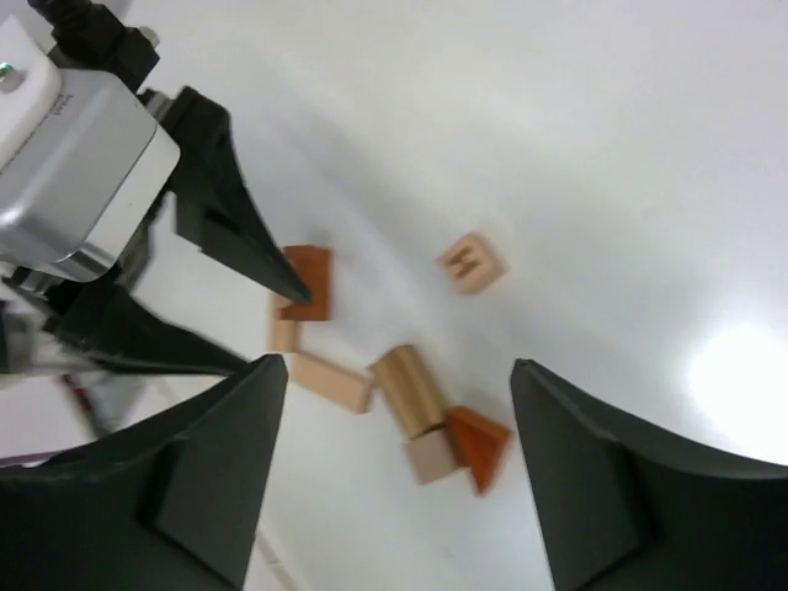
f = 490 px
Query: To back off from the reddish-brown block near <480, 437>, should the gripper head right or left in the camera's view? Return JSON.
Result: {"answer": "left"}
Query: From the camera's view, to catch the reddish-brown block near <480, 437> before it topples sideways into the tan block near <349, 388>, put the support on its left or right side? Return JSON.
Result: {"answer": "left"}
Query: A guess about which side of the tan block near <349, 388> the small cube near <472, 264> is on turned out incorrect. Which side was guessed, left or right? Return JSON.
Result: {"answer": "left"}
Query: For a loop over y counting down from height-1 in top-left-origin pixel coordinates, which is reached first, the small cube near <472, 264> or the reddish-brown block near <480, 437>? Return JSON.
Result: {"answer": "the reddish-brown block"}
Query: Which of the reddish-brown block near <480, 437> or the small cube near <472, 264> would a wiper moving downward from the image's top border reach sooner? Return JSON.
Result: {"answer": "the small cube"}
